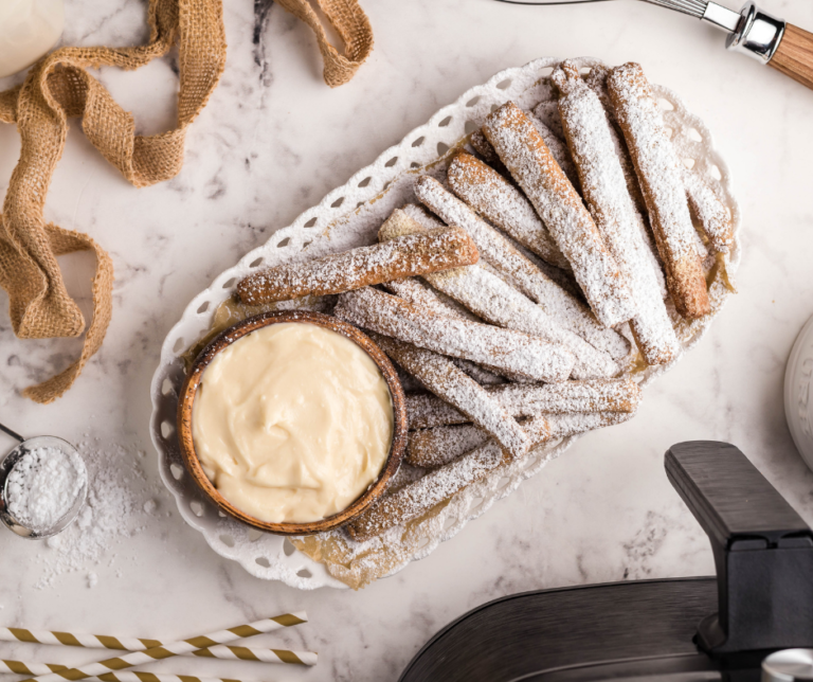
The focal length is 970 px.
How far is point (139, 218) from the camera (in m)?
0.432
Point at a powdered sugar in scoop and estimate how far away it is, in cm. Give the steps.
Position in the image: (44, 486)
Endpoints: (18, 521), (71, 452)
Size in pixels = sqrt((71 - 18)^2 + (521 - 452)^2) = 87 px
Real size ≈ 3.7 cm
Distance = focal length * real size / size in pixels = 970 * 3.7 / 87 = 41.3 cm
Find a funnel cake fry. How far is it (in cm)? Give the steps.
Position in the image: (614, 210)
Endpoints: (563, 64), (665, 362)
Size in pixels = sqrt((665 - 563)^2 + (362 - 64)^2) = 315 px
Real size ≈ 13.2 cm
Distance = focal length * real size / size in pixels = 970 * 13.2 / 315 = 40.6 cm
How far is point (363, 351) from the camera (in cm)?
38.9
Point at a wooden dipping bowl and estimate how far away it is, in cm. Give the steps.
Position in the image: (248, 329)
Endpoints: (180, 393), (404, 446)
Size in pixels = sqrt((404 - 180)^2 + (446 - 393)^2) = 230 px
Real size ≈ 9.1 cm
Distance = focal length * real size / size in pixels = 970 * 9.1 / 230 = 38.4 cm
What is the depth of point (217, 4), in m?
0.425
